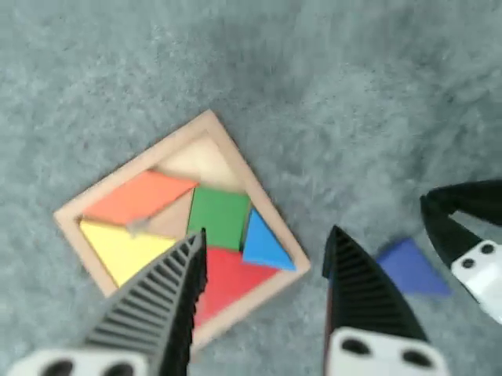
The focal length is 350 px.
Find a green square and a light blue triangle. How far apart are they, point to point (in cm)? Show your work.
Green square: pixel (218, 211), depth: about 22.4 cm
Light blue triangle: pixel (263, 250), depth: about 22.5 cm
Difference across the image: about 3.8 cm
Depth difference = 22.5 - 22.4 = 0.1 cm
Straight-line distance = sqrt(difference across the image^2 + depth difference^2) = sqrt(3.8^2 + 0.1^2) = 3.8 cm
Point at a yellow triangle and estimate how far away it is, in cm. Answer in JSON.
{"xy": [124, 254], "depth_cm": 22.5}
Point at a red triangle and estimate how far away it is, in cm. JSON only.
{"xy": [232, 277], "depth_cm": 22.6}
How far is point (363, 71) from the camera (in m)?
0.230
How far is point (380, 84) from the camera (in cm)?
23.1
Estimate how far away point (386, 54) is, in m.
0.230
